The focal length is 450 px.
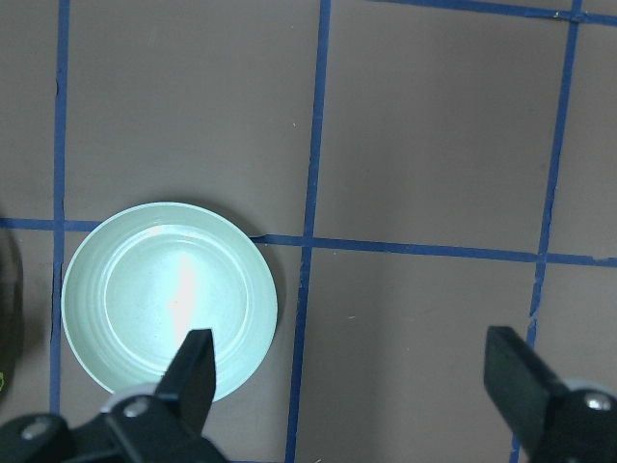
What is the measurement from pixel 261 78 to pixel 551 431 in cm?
39.8

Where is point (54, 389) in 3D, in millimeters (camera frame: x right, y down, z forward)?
(-262, 159, 449)

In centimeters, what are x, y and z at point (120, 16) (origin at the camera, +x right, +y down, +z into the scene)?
(-18.0, -19.6, 41.3)

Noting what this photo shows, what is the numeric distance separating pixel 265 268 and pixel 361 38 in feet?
0.77

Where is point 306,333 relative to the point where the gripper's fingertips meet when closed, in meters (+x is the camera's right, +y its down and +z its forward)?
(-0.022, 0.065, 0.295)

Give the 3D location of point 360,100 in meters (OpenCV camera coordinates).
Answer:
(0.042, -0.124, 0.433)

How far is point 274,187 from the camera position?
438mm

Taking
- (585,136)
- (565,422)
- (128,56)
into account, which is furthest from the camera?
(585,136)

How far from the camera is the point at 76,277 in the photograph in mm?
420

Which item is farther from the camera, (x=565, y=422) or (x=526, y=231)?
(x=526, y=231)

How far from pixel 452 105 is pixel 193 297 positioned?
1.030ft

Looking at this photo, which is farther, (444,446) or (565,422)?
(444,446)

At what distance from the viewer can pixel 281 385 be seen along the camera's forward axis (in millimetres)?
459

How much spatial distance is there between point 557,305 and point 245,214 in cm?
33.2

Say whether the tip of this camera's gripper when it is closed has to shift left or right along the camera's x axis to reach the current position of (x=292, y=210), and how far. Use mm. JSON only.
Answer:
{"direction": "left", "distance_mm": 34}

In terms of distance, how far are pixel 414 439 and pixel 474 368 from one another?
0.10m

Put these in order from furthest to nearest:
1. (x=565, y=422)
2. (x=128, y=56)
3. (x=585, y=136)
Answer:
(x=585, y=136), (x=128, y=56), (x=565, y=422)

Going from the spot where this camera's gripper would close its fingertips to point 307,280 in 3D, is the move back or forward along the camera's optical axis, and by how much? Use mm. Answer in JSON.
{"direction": "forward", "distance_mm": 290}

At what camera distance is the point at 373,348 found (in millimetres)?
459

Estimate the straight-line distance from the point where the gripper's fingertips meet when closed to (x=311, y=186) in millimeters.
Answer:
292

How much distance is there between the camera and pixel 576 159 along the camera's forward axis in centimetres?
45.0

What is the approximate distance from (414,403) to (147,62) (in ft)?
1.40

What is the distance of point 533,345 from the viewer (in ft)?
1.53

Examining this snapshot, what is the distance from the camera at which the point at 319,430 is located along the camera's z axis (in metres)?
0.47

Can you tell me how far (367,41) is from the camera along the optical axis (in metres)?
0.43

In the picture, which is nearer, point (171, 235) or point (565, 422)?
point (565, 422)

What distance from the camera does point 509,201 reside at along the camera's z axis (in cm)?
45.0
